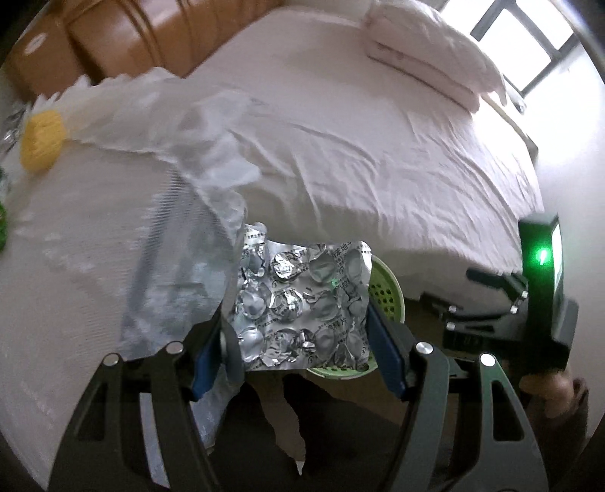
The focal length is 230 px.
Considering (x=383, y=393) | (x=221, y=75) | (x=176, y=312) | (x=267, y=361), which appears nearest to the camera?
(x=267, y=361)

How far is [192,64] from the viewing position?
563 mm

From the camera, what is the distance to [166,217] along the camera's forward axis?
0.163 meters

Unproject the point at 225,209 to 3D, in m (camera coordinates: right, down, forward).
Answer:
(-0.080, -0.041, 0.245)

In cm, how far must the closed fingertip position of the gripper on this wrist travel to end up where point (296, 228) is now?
40.9

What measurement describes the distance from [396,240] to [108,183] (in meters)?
0.556

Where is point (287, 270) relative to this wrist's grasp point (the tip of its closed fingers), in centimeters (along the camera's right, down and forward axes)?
(-0.5, -2.3, -1.7)

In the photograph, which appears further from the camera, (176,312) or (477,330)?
(176,312)

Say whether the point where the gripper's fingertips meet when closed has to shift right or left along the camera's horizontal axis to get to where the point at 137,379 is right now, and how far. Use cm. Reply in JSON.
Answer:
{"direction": "left", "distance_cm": 6.0}

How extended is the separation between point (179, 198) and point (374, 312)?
166mm

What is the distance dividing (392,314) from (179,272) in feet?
1.491

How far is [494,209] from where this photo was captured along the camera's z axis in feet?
2.141

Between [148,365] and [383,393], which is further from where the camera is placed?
[383,393]

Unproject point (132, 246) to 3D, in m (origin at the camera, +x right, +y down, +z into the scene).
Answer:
(-0.119, 0.000, 0.137)

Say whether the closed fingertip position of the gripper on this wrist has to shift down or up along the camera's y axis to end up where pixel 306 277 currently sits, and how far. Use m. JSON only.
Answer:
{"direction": "up", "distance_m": 0.020}

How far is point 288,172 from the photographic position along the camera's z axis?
1.725ft

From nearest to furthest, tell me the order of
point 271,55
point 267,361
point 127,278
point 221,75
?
point 267,361, point 127,278, point 221,75, point 271,55

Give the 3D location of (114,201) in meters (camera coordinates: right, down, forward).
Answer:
(-0.147, -0.035, 0.140)

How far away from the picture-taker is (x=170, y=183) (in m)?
0.158

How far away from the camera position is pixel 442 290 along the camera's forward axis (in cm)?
63.6

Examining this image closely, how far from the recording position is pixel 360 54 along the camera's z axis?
2.509 feet

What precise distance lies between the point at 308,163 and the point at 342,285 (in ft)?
1.587

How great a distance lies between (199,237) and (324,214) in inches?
13.80

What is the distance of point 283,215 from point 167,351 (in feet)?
1.528

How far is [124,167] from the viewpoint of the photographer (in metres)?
0.147

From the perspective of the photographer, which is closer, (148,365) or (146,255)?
(148,365)

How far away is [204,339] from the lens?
81mm
